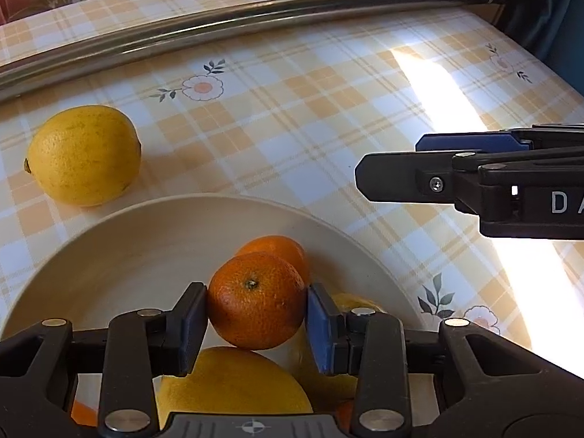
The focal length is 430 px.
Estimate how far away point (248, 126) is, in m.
0.292
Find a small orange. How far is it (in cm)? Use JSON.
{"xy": [257, 300], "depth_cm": 13.2}
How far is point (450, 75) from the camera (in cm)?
36.9
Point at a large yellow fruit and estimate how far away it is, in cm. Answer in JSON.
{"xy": [234, 381], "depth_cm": 12.9}
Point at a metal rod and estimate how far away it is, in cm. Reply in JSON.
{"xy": [147, 38], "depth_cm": 30.8}
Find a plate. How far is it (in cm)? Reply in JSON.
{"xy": [124, 257], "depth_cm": 20.3}
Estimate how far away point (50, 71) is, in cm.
27.9
